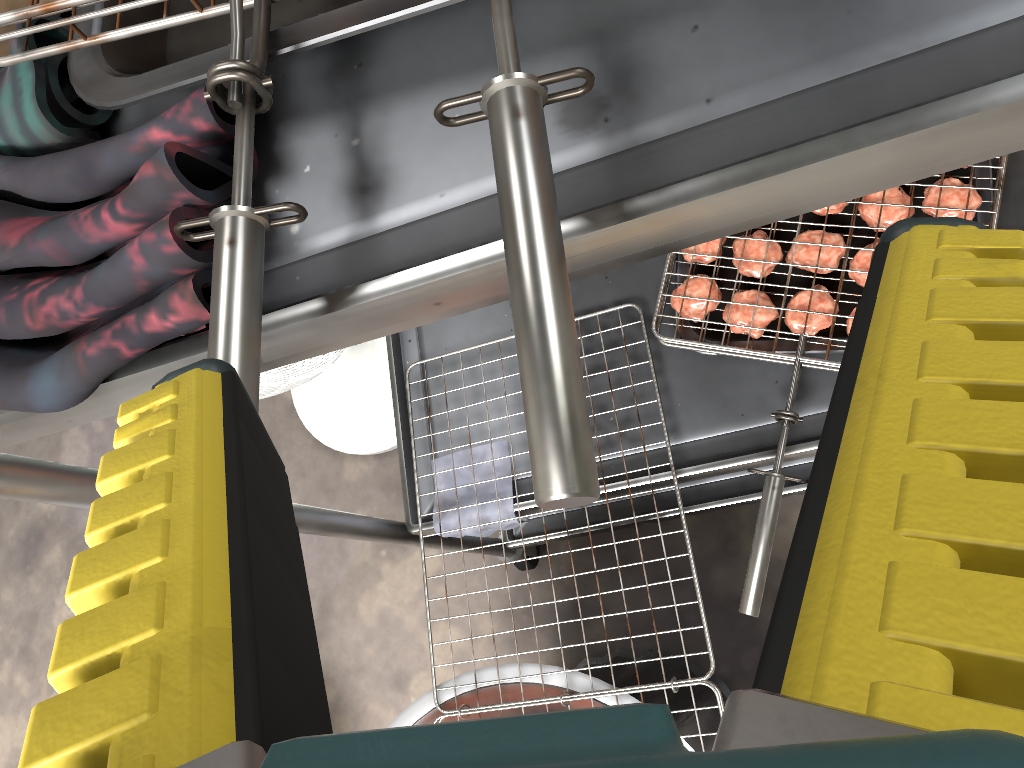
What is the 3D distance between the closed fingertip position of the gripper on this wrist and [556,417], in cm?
4.0

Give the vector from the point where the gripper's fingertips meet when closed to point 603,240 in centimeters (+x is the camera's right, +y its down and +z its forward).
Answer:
(2.2, -4.1, 10.5)

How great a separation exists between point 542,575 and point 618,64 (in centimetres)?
93.6

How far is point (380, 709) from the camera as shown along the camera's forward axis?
1.162 m

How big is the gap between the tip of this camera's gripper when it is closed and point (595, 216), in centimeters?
11.4

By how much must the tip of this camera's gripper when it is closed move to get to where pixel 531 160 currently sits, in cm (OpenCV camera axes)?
(-0.1, -5.3, 6.0)

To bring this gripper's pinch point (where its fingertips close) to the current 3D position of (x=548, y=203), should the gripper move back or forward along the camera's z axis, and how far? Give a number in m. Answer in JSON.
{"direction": "forward", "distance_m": 0.058}

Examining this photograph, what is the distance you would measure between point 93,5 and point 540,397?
278 mm

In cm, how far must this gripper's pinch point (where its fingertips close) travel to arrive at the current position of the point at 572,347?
4.8

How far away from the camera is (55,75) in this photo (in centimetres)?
33.0

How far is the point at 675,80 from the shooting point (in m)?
0.257

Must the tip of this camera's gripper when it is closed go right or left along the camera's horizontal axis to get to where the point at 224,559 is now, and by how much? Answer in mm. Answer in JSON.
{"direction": "left", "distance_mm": 40}

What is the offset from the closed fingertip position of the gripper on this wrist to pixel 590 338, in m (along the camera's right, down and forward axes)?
(0.068, -0.040, 0.623)

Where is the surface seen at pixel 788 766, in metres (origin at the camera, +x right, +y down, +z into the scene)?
(0.016, 0.022, 0.046)

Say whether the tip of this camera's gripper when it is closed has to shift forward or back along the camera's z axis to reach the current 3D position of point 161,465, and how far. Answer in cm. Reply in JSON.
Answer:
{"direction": "back", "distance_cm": 2.6}

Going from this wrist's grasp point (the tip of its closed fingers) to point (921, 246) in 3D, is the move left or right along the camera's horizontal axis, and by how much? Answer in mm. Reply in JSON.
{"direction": "right", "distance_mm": 51}

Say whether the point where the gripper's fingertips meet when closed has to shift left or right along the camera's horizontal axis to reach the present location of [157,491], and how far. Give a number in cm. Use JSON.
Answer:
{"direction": "left", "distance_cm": 5.4}

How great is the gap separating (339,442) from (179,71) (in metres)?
1.000

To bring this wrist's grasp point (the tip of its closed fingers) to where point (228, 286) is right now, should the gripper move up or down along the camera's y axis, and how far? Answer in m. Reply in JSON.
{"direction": "up", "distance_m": 0.025}

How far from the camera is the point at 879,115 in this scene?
0.230 m
